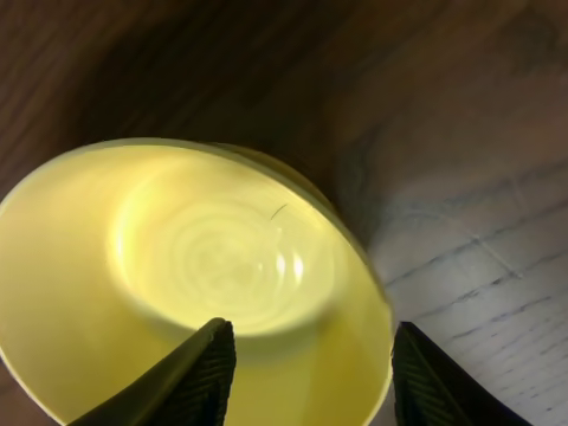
To get my fingers lined up with the yellow bowl at (x=111, y=260), which way and how far do I move sideways? Round it.
Answer:
It's 7 centimeters to the left.
Distance from the jaw tips to the yellow bowl at (x=111, y=260) along the approach axis? Round it.
Answer:
5 centimeters from the fingertips.
